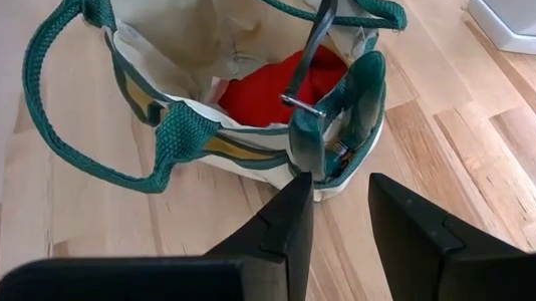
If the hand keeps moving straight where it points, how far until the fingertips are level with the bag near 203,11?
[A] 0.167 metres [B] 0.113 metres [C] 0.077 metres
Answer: [A] 0.167 metres
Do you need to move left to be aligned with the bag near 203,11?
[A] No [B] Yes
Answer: [B] Yes
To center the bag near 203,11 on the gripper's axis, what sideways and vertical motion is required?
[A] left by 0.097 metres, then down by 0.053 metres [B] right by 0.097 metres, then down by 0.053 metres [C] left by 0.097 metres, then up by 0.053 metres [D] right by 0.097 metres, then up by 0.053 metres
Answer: [C] left by 0.097 metres, then up by 0.053 metres
